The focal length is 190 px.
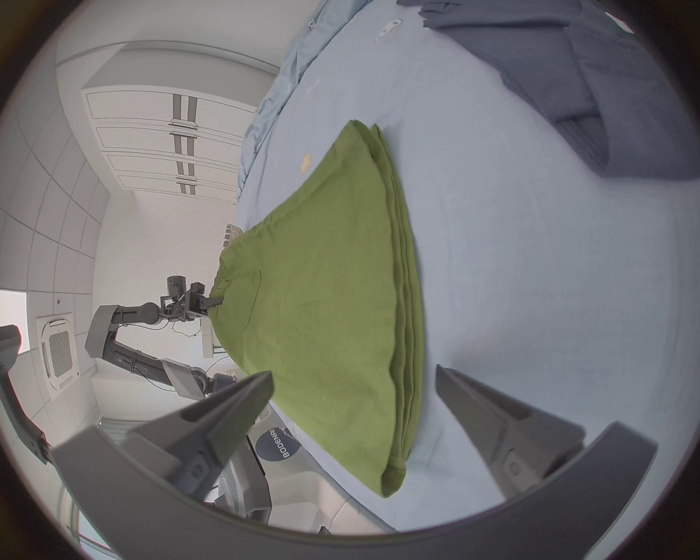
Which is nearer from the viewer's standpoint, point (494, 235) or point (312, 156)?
point (494, 235)

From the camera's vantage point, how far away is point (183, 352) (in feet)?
8.121

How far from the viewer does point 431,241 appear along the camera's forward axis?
10.3cm

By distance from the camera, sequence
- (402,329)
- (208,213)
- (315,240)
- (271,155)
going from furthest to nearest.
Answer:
1. (208,213)
2. (271,155)
3. (315,240)
4. (402,329)

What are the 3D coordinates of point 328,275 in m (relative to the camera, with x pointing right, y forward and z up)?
(-0.017, 0.160, 0.004)

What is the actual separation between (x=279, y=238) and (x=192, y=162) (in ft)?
6.718

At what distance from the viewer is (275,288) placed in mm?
256

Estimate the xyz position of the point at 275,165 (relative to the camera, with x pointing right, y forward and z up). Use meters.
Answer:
(-0.186, 0.414, 0.291)

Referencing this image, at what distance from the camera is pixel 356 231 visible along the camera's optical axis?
0.138 metres

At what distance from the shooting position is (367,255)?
12.8 cm

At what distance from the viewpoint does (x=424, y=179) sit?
0.350ft

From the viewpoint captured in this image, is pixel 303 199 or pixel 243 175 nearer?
pixel 303 199

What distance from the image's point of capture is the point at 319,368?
0.506 feet

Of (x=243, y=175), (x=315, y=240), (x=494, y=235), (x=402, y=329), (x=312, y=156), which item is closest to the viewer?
(x=494, y=235)

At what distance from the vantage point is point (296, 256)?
21.4cm

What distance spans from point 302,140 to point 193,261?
123.35 inches

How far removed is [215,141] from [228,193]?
2.984 ft

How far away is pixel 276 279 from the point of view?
25.8 cm

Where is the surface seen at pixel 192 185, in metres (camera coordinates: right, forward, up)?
(-1.818, 1.653, 1.104)

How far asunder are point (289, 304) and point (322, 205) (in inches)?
4.63

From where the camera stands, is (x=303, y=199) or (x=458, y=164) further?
(x=303, y=199)

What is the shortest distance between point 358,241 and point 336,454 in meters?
0.172

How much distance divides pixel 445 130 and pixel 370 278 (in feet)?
0.363
